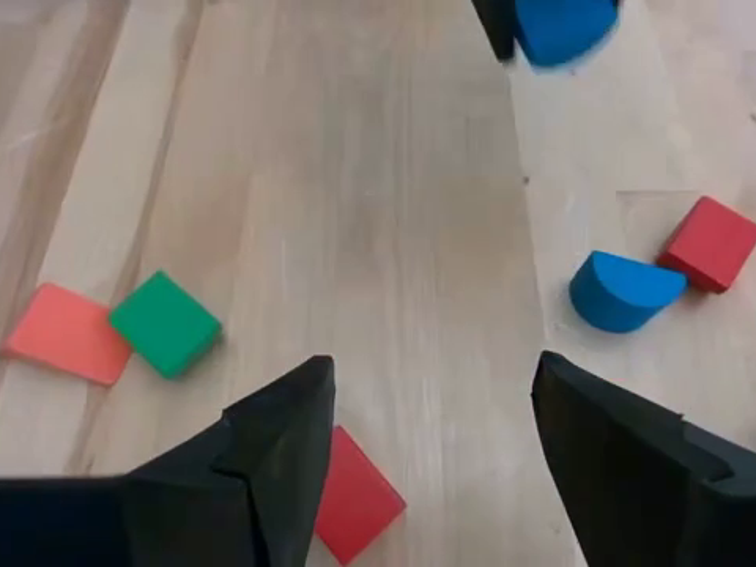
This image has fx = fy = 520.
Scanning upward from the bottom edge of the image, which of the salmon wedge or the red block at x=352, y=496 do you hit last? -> the salmon wedge
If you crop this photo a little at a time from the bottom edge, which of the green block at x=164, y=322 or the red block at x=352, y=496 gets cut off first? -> the red block
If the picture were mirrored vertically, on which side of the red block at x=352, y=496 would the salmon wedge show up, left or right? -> left
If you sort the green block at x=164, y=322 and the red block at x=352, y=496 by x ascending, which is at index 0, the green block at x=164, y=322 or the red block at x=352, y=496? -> the green block
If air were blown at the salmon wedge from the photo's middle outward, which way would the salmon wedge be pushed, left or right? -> left
